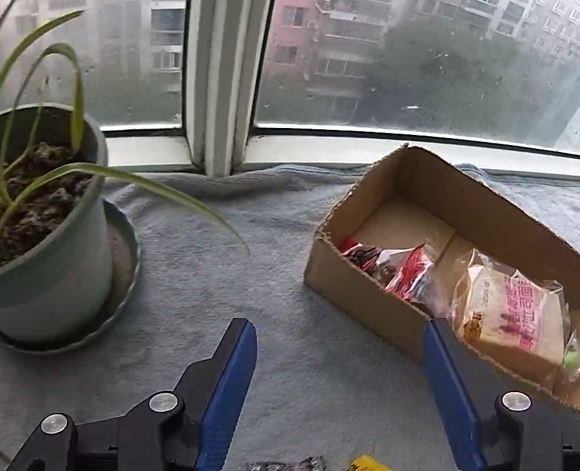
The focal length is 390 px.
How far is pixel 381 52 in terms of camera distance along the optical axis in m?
0.35

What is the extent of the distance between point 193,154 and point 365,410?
26.8cm

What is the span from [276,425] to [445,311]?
0.497 ft

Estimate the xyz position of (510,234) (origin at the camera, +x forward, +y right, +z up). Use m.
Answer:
(0.339, 0.217, 0.000)

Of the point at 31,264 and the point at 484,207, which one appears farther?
the point at 484,207

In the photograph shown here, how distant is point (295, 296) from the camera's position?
304 millimetres

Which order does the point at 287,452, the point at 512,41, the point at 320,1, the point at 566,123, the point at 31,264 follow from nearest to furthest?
the point at 31,264 < the point at 287,452 < the point at 320,1 < the point at 512,41 < the point at 566,123

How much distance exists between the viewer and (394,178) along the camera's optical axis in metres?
0.38

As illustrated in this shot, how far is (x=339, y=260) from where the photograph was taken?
0.26 metres

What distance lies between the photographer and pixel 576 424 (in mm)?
61

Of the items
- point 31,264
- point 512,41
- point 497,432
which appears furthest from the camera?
point 512,41

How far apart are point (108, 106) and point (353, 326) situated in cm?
30.5

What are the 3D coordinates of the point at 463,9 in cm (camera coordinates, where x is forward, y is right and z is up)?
(31.0, 16.6, 22.7)

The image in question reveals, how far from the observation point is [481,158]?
451 millimetres

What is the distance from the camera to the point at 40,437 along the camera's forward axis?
0.06m

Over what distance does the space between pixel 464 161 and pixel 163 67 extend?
0.36 meters

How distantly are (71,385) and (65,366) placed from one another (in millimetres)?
16

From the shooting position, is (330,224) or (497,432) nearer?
(497,432)

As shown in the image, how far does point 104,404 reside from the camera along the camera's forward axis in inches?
8.86

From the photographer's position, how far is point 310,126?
405 millimetres

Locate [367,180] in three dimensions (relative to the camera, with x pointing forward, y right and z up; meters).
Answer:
(0.320, 0.065, 0.046)

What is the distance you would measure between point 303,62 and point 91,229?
24.5cm

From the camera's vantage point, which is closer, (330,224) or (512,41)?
(330,224)
